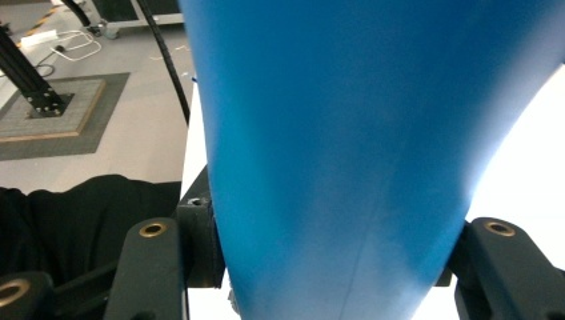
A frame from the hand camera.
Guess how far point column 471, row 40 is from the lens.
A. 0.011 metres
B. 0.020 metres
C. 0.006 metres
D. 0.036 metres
D.

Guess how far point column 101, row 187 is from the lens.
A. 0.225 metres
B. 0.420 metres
B.

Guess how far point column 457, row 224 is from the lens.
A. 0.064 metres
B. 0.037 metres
A.

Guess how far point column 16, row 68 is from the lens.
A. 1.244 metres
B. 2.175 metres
A.

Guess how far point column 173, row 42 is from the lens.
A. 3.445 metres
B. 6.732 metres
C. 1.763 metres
C.

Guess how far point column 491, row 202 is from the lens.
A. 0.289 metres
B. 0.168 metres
A.

